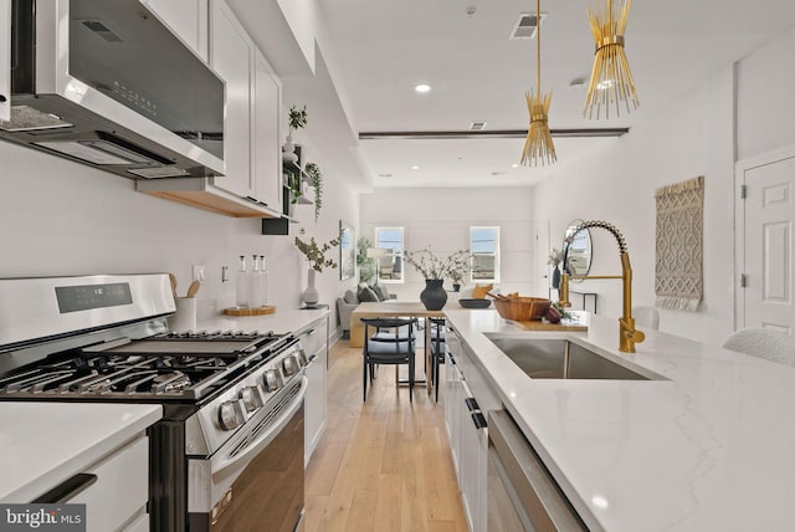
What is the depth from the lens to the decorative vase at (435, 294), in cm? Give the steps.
Edge pixels: (433, 278), (433, 311)
True span parallel to the image plane ≈ 28.1 cm
Span in the image = 311 - 278 = 33 px
Focal length ≈ 420 px
Depth = focal length · true span / span in the image = 420 · 28.1 / 33 = 357.6 cm
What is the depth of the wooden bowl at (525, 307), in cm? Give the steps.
Edge pixels: (493, 303), (551, 303)
True span parallel to the image plane ≈ 27.8 cm
Span in the image = 551 - 493 = 58 px
Depth = focal length · true span / span in the image = 420 · 27.8 / 58 = 201.3 cm
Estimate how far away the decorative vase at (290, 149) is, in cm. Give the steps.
Edge pixels: (287, 135), (294, 163)
True span parallel to the image plane ≈ 19.2 cm
Span in the image = √((294 - 287)² + (163 - 135)²) = 29 px
Depth = focal length · true span / span in the image = 420 · 19.2 / 29 = 278.1 cm
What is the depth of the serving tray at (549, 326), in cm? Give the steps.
Edge pixels: (516, 326), (587, 327)
True span parallel to the image plane ≈ 30.8 cm
Span in the image = √((587 - 516)² + (327 - 326)²) = 71 px
Depth = focal length · true span / span in the image = 420 · 30.8 / 71 = 182.2 cm
